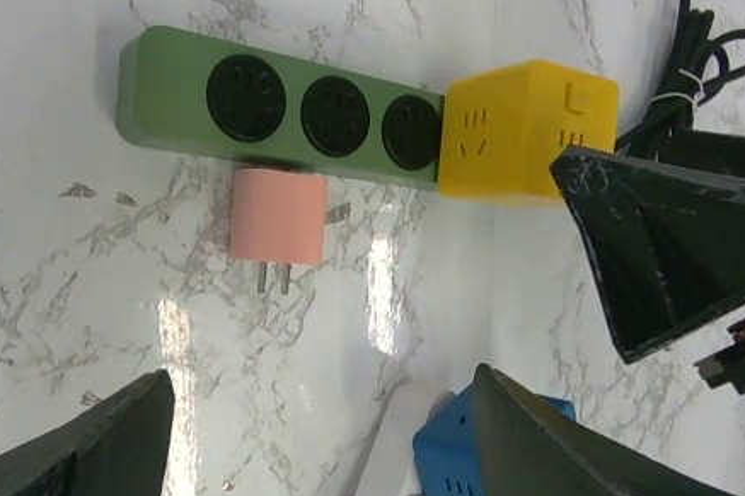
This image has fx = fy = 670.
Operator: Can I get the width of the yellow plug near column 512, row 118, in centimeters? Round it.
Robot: 8 cm
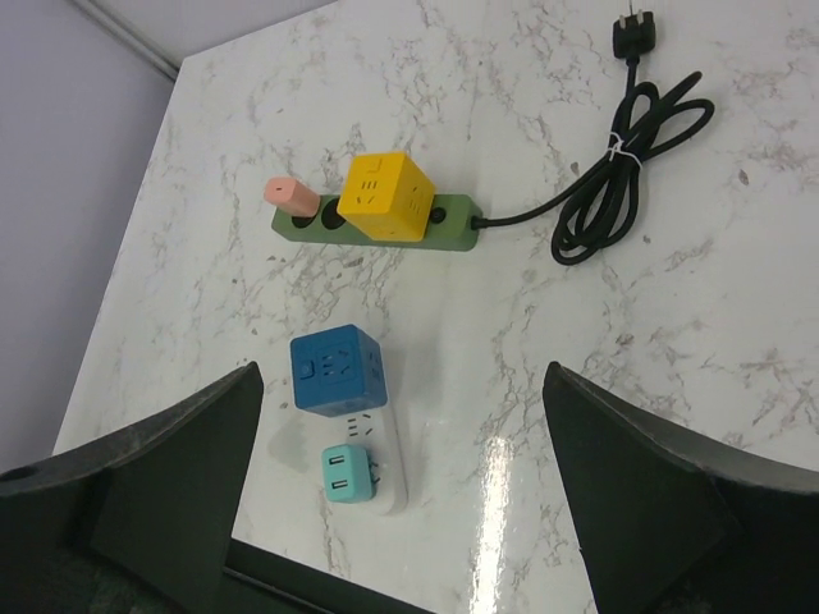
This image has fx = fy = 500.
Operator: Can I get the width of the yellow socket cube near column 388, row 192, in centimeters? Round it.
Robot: 8 cm
